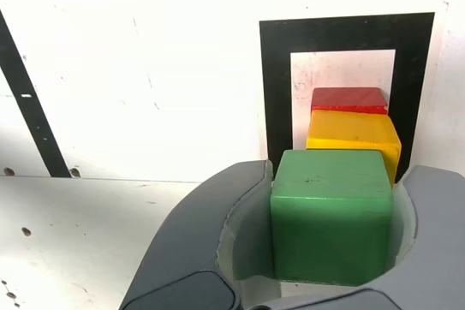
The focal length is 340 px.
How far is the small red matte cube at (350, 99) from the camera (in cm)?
18.6
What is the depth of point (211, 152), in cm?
24.6
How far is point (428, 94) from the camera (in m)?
0.20
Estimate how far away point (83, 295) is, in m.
0.36
